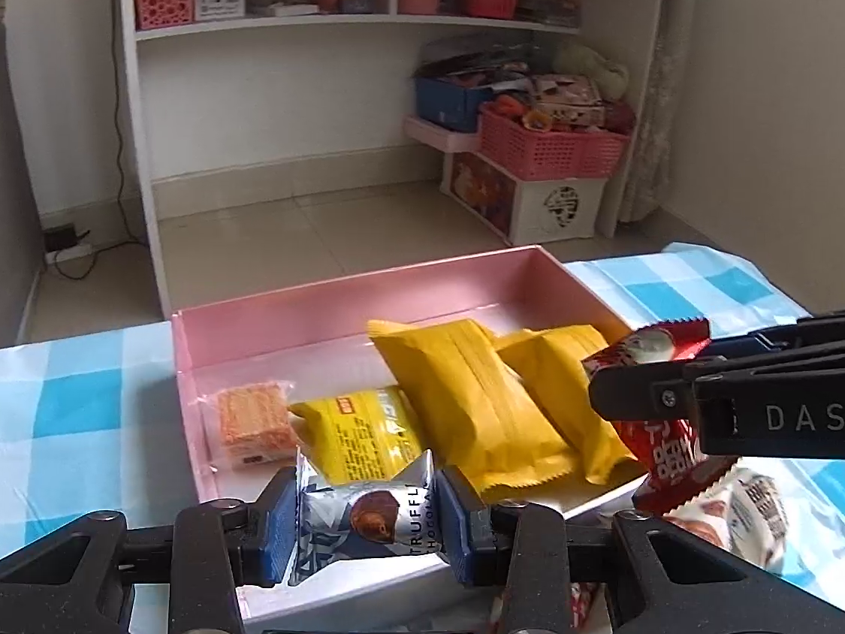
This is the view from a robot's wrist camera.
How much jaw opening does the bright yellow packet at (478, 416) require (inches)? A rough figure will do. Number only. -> 2
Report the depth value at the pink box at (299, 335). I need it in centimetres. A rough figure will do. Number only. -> 35
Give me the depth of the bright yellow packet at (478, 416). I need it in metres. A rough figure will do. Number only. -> 0.26
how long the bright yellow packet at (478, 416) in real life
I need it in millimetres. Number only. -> 101
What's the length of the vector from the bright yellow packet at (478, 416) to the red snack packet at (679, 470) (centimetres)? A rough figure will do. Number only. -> 11
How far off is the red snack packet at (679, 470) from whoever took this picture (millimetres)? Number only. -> 160
